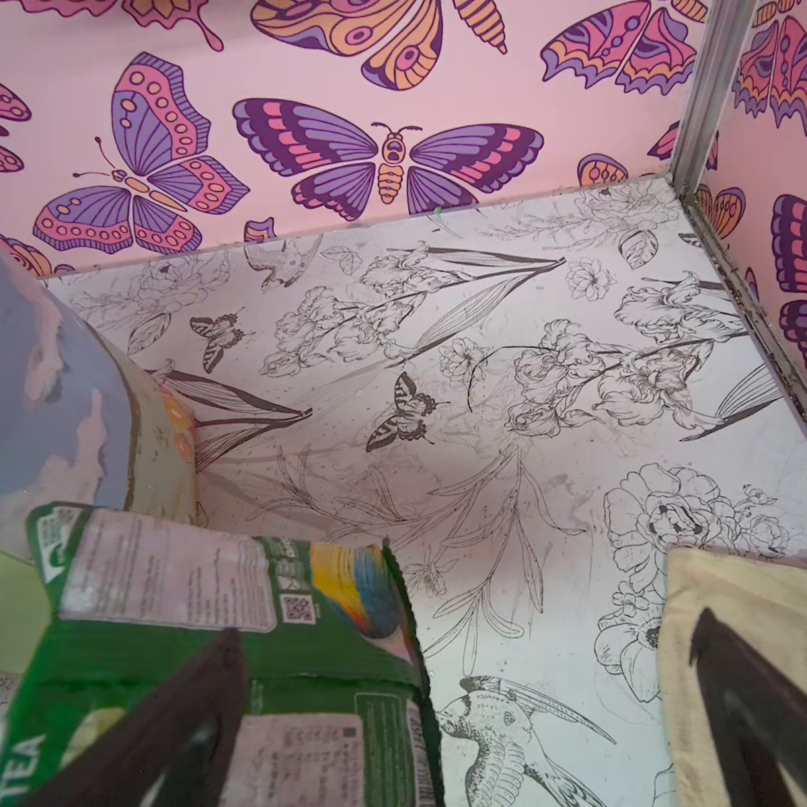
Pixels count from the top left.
the tan cloth seen at (792, 609) L/R of the jaws:
Right
the tan cloth seen at (792, 609) ahead of fingertips along the gripper's axis:
16.2 cm
